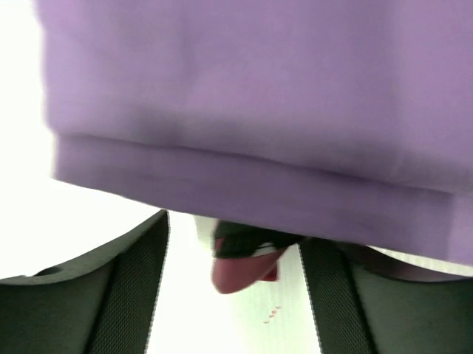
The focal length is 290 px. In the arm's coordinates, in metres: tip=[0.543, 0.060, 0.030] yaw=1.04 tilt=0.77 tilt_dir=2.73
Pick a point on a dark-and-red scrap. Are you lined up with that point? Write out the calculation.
Dark-and-red scrap: pixel (244, 269)
Spot straight below the gripper: (231, 217)
Gap right in the image ≈ 0.010 m
Gap up in the image ≈ -0.016 m
Image right, in the arm's axes = (cos(yaw), sin(yaw)) = (cos(1.04), sin(1.04)) = (0.506, 0.862)
Image up, in the arm's axes = (-sin(yaw), cos(yaw)) = (-0.862, 0.506)
Move = gap right × image right + gap up × image up = 0.010 × (0.506, 0.862) + (-0.016) × (-0.862, 0.506) = (0.019, 0.001) m
Goal = tip + move = (0.543, 0.060) + (0.019, 0.001) = (0.562, 0.061) m
Distance to move = √(0.019² + 0.001²) = 0.019 m
Lined up (within 0.02 m)? 0.019 < 0.02, so yes
